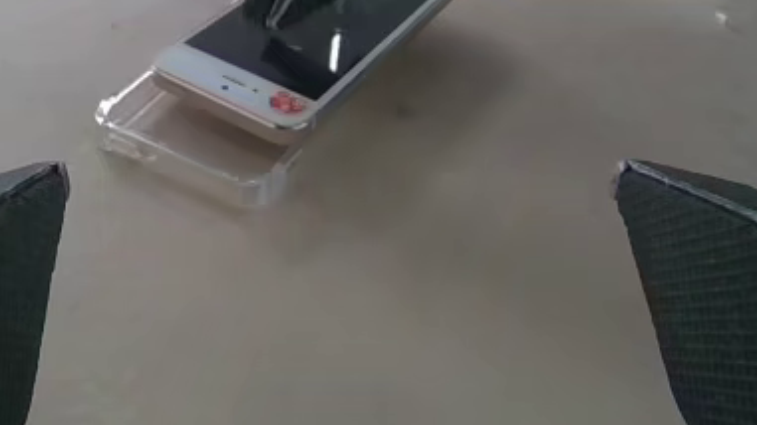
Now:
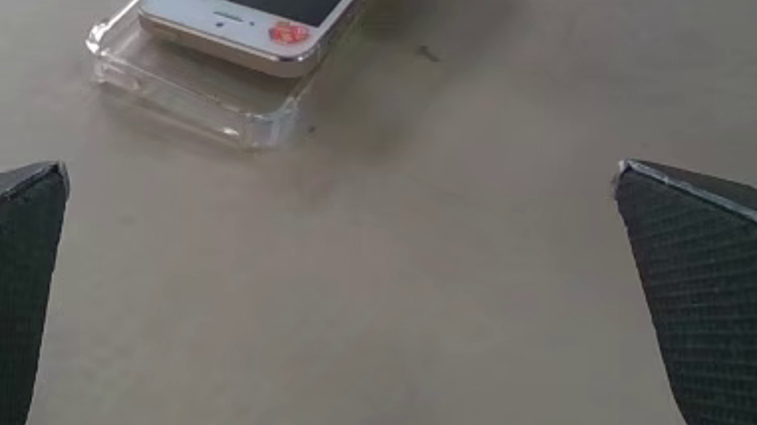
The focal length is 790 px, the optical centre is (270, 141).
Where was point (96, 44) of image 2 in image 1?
[103, 117]
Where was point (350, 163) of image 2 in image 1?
[342, 222]
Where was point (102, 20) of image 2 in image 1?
[110, 95]
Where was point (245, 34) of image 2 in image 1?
[248, 100]
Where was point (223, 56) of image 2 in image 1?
[221, 121]
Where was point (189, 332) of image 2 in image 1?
[194, 386]
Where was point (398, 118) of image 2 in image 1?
[387, 177]
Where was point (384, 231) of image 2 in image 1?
[375, 286]
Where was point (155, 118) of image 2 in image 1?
[158, 181]
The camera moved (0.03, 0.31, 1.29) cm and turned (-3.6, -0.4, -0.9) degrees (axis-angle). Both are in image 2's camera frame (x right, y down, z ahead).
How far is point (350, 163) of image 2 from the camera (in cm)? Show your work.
In image 1: (342, 222)
Lens distortion: small
With the camera's turn undone = (342, 222) rotated by (3.6, 0.4, 0.9) degrees = (346, 173)
Shift in y = 173 - 163 = 10 px
Pixels from centre = 173 - 141 = 32 px
Depth = (focal length * move down - pixels from centre * move ahead) / shift = (790 * 0.31 - 32 * 1.29) / 10 = (244.9 - 41.28) / 10 = 203.62 / 10 = 20.4 cm
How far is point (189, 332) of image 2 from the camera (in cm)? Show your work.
In image 1: (194, 386)
Lens distortion: small
With the camera's turn undone = (194, 386) rotated by (3.6, 0.4, 0.9) degrees = (197, 331)
Shift in x = 197 - 189 = 8 px, too small to triangulate
Estimated depth: about 15.7 cm
